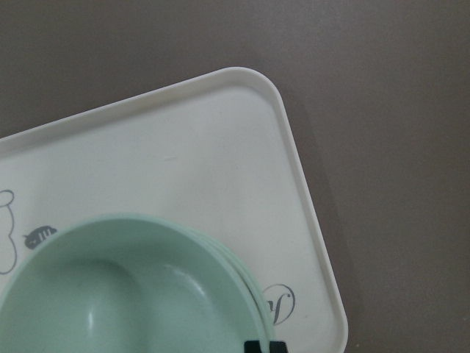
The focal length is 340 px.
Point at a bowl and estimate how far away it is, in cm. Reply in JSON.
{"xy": [124, 294], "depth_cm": 21.4}
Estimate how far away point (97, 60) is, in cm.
26.5
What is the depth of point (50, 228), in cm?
26.0
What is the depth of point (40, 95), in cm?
26.8
